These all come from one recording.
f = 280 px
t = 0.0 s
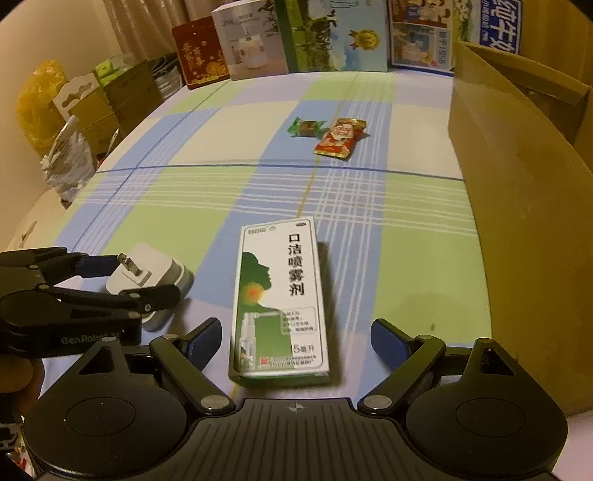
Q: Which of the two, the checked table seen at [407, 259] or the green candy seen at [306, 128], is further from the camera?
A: The green candy.
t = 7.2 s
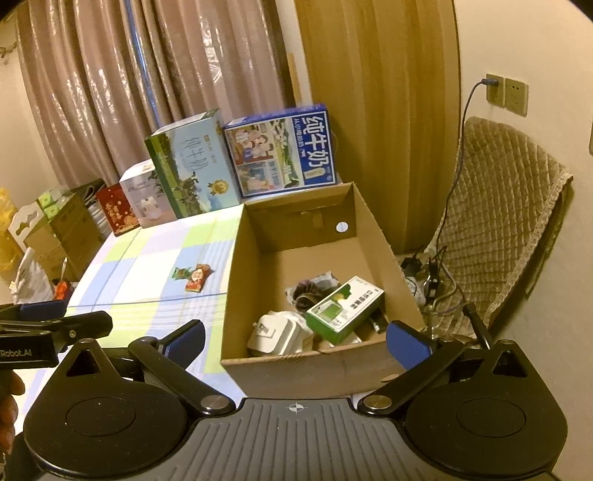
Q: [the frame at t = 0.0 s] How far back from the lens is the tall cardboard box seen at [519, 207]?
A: Approx. 4.8 inches.
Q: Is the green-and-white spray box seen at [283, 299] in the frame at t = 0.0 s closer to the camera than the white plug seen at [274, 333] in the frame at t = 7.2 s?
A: Yes.
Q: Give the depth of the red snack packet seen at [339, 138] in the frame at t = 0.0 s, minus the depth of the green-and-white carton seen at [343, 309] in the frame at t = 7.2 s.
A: -3.3 inches.
